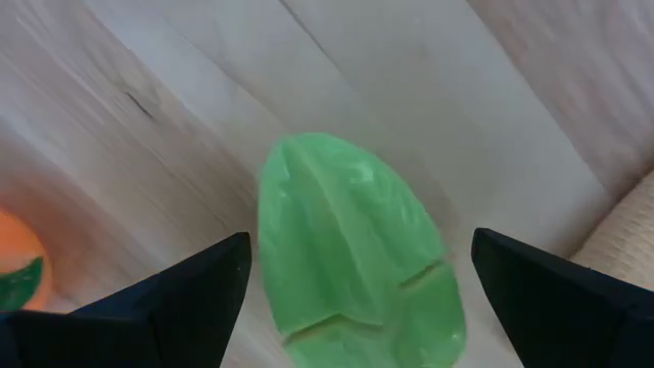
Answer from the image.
> Teleop here — fingers closer to the light green ridged toy fruit located at 362,290 or the orange toy fruit located at 26,271?
the light green ridged toy fruit
